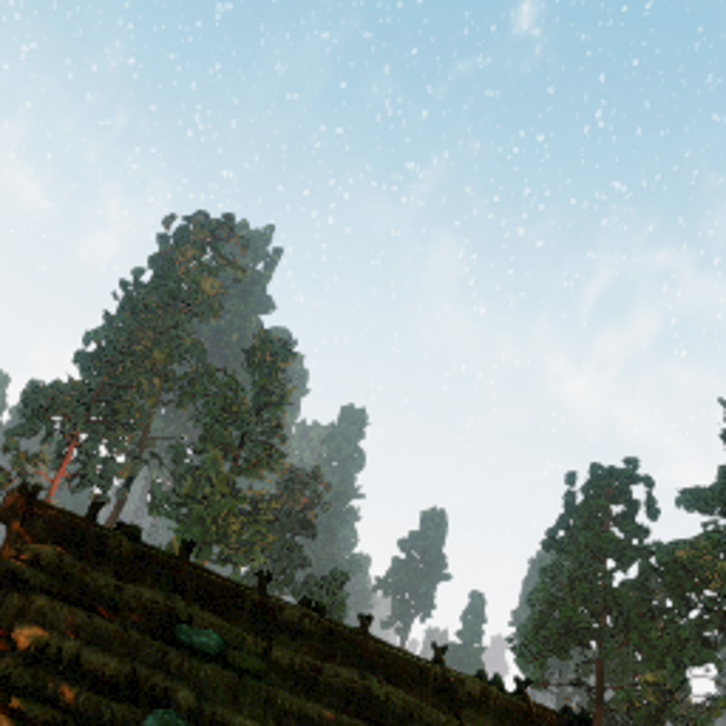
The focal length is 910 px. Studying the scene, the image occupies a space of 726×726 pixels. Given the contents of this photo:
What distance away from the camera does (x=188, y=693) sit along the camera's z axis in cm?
1477

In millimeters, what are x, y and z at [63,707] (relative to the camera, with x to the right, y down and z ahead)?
(-4551, 5152, 13284)

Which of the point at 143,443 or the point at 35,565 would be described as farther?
the point at 143,443

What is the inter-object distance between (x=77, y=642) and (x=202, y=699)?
2.29m

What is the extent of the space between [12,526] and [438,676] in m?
8.89

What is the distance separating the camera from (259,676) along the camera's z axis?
16367mm

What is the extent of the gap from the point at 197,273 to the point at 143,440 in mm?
15110

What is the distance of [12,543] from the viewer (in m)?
15.4

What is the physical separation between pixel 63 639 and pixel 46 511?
317cm

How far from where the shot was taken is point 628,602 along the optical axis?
6658cm

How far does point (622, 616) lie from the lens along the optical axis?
64735 millimetres

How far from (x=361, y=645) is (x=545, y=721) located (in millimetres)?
4157

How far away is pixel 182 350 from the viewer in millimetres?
75738

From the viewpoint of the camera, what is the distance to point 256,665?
16.3 m

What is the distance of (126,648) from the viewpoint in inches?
587

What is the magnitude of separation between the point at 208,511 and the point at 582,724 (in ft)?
159

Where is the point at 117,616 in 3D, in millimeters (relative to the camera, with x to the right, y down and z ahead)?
(-4373, 4417, 15567)

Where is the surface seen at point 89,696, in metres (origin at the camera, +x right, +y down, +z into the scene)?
(-4.24, 5.06, 13.57)

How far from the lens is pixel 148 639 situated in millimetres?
15269
